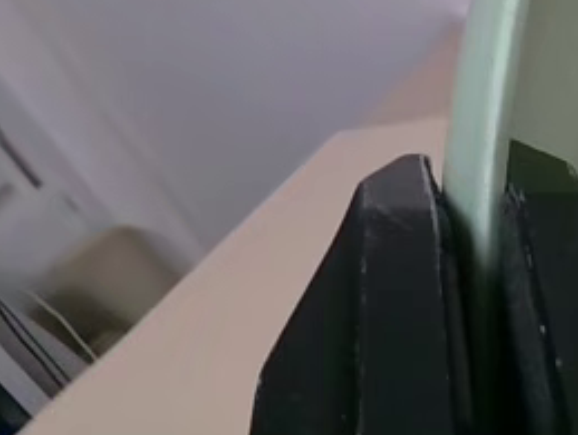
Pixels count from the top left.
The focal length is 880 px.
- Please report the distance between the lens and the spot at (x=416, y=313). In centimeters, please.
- I'd estimate 6.7 centimeters.
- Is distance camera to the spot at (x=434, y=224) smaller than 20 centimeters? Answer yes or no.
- Yes
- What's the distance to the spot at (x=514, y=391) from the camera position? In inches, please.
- Somewhere near 2.7 inches.
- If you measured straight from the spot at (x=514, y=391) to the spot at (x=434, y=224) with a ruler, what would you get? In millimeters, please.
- They're about 15 millimeters apart.
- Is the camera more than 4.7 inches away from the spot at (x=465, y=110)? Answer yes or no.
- No
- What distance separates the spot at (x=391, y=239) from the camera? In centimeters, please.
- Somewhere near 7.2 centimeters.
